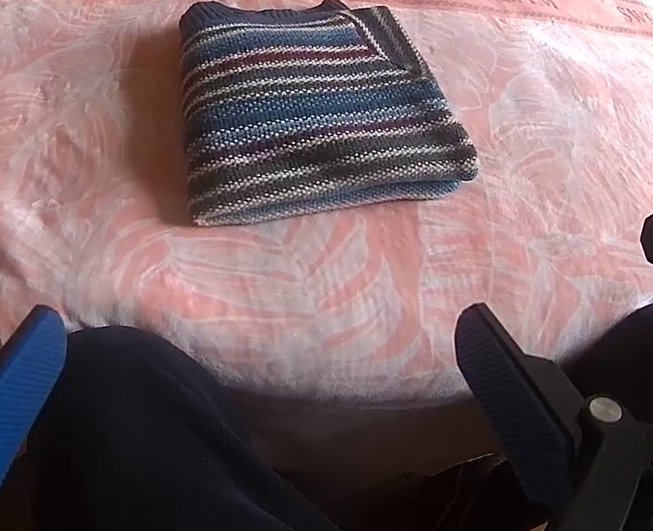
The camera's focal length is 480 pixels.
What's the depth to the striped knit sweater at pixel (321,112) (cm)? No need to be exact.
Approximately 42 cm
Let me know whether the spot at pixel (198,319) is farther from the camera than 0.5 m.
No
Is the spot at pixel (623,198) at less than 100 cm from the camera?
Yes
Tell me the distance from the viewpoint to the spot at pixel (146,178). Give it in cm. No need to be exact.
Approximately 43 cm
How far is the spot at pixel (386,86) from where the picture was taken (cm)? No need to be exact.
Approximately 45 cm
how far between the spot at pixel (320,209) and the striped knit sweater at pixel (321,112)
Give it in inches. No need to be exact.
Approximately 4 in
